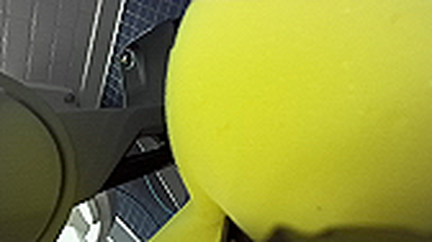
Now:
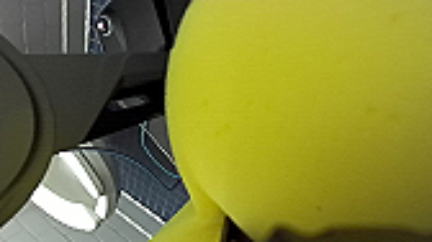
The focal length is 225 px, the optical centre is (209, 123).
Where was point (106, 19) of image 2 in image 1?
[130, 52]
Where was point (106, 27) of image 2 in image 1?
[129, 59]
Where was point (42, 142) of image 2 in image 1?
[62, 204]
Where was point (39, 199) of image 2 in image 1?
hidden
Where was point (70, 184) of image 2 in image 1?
hidden
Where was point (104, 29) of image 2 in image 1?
[126, 63]
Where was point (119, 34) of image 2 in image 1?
[140, 69]
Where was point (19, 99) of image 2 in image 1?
[51, 165]
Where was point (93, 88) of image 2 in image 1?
[114, 144]
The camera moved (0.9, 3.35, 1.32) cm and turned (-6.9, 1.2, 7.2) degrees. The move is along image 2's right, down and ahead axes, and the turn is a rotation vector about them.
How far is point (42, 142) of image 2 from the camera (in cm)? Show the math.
In image 1: (62, 204)
Lens distortion: small
Without the rotation = (62, 204) rotated by (6.9, -1.2, -7.2) degrees = (71, 193)
Parallax in y = 193 - 142 = 51 px
Pixels from centre = 193 - 123 = 70 px
Depth = (focal length * move down - pixels from centre * move ahead) / parallax = (225 * 3.35 - 70 * 1.32) / 51 = (753.75 - 92.4) / 51 = 661.35 / 51 = 13.0 cm
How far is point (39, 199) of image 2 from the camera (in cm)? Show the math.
In image 1: hidden, so can't triangulate
Depth by eye ≈ 79.5 cm
